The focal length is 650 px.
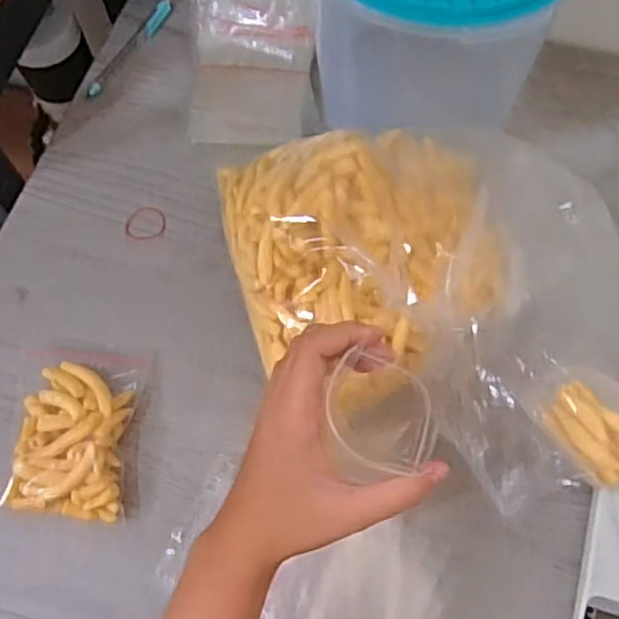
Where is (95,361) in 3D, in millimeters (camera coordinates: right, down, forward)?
(-169, 42, 512)

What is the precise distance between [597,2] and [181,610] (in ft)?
2.02

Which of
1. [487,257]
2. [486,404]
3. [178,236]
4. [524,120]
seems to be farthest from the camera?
[524,120]

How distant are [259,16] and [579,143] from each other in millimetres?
313

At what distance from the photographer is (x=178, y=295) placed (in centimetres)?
54.0

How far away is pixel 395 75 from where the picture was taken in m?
0.52

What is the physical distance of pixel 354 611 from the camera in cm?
43.7

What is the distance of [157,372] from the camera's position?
0.51 metres

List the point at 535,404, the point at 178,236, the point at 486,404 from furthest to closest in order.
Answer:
the point at 178,236
the point at 535,404
the point at 486,404

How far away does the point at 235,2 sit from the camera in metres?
0.62

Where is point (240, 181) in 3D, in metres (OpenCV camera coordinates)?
(-0.055, -0.101, 0.522)

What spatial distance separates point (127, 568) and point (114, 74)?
0.45 meters

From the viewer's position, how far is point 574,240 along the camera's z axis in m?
0.48

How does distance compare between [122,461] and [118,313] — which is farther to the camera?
[118,313]

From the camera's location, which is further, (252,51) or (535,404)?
(252,51)

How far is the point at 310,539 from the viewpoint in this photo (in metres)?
0.30

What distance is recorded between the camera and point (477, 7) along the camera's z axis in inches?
16.56

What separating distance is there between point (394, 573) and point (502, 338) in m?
0.20

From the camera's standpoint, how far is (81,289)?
0.55m

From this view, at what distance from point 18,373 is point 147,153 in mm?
225

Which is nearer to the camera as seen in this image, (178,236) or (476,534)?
(476,534)

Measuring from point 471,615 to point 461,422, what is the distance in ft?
0.51

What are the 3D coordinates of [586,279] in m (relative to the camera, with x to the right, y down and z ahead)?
(0.201, -0.021, 0.475)
